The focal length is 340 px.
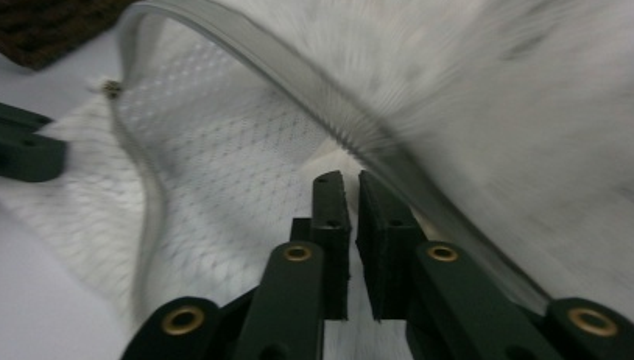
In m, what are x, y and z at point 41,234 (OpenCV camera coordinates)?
(-0.109, 0.022, 0.135)

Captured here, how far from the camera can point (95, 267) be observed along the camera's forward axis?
115 mm

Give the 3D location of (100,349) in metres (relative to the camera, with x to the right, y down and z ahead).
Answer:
(-0.075, 0.059, 0.119)

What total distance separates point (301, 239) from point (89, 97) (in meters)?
0.17

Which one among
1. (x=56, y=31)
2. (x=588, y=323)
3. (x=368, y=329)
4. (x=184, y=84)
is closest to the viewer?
(x=588, y=323)

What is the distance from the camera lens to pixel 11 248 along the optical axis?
14.0 cm

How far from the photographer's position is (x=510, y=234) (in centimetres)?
11.6

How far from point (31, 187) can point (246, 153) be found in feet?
0.29

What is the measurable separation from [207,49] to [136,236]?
0.304 feet

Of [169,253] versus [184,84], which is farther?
[184,84]

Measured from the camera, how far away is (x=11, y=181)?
145mm

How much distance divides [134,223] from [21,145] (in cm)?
5.3

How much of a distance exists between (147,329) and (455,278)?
2.08 inches

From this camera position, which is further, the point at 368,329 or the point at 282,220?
the point at 282,220

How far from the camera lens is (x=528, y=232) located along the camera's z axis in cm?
11.6

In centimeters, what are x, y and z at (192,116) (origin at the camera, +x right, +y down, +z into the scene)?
(-5.9, -3.0, 16.2)

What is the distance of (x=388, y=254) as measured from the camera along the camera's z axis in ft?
0.25

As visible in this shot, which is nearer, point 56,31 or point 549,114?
point 549,114

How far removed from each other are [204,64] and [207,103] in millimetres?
19

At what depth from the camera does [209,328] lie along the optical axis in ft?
0.18

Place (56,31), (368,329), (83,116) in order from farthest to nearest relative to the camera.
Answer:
(56,31), (83,116), (368,329)

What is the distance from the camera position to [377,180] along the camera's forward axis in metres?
0.10

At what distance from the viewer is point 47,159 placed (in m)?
0.14
